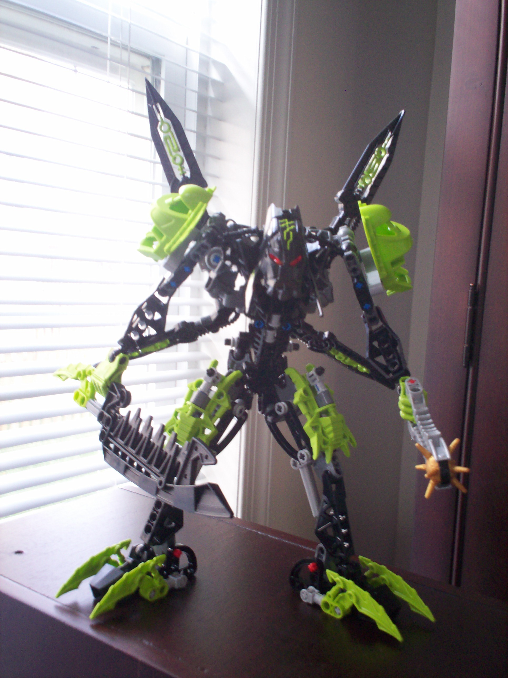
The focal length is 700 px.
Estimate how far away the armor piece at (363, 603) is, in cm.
37.9
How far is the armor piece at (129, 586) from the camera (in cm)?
38.7
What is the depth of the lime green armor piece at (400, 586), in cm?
40.2
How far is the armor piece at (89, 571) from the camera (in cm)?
40.9
